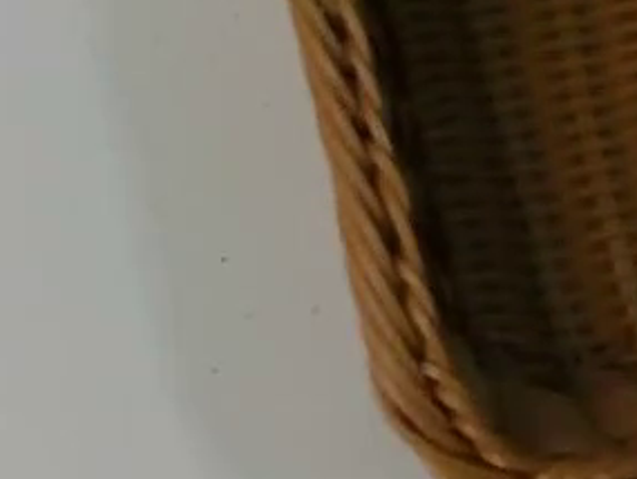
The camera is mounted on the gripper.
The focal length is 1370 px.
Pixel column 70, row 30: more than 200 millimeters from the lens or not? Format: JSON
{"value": true}
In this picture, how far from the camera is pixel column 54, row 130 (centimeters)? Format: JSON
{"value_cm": 33.4}
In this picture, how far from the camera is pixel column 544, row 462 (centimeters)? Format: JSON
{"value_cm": 26.3}
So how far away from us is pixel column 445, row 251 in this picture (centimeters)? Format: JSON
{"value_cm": 33.7}
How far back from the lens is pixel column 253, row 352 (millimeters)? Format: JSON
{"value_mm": 328}
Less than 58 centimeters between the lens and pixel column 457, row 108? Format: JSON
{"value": true}
